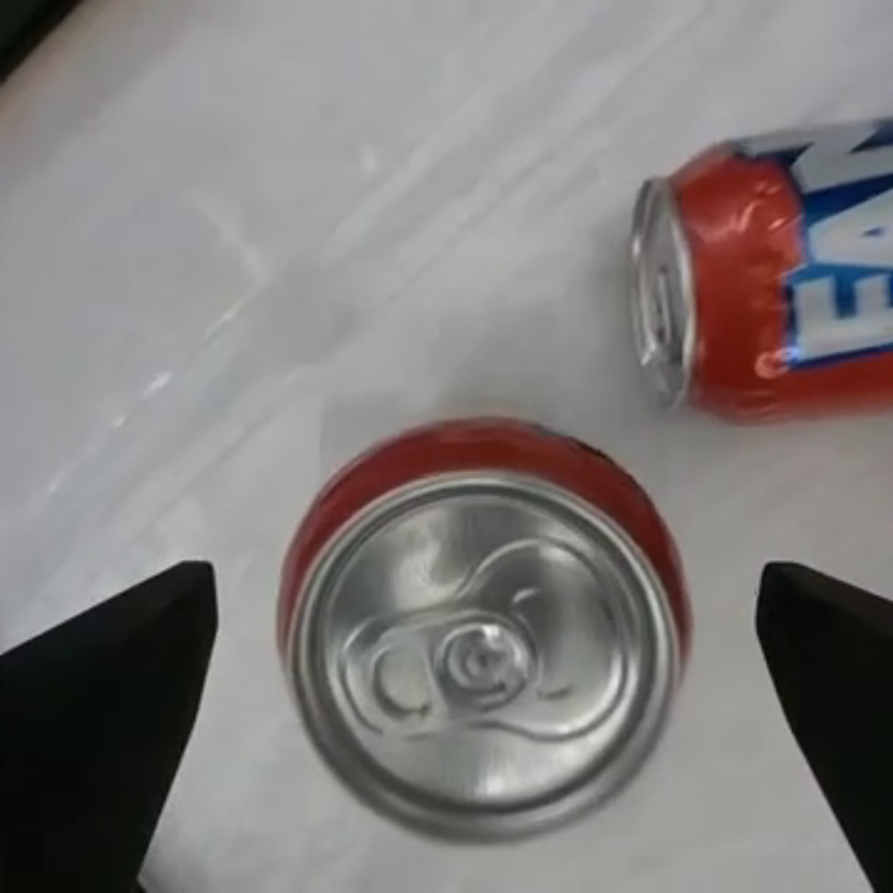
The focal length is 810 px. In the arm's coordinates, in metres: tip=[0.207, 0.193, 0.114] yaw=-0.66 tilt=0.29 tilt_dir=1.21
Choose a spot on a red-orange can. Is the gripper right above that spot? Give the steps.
Red-orange can: at (484, 623)
Where the gripper would land: (480, 594)
Offset right in the picture ≈ 0.000 m
Offset up in the picture ≈ -0.004 m
Picture right, in the arm's axes = (cos(yaw), sin(yaw)) = (cos(-0.66), sin(-0.66)) = (0.790, -0.613)
Picture up, in the arm's axes = (-sin(yaw), cos(yaw)) = (0.613, 0.790)
Move = offset right × picture right + offset up × picture up = 0.000 × (0.790, -0.613) + (-0.004) × (0.613, 0.790) = (-0.002, -0.003) m
Goal = tip + move = (0.207, 0.193) + (-0.002, -0.003) = (0.205, 0.190) m
Length of the move = √((-0.002)² + (-0.003)²) = 0.004 m
Lined up (within 0.02 m)? 0.004 < 0.02, so yes
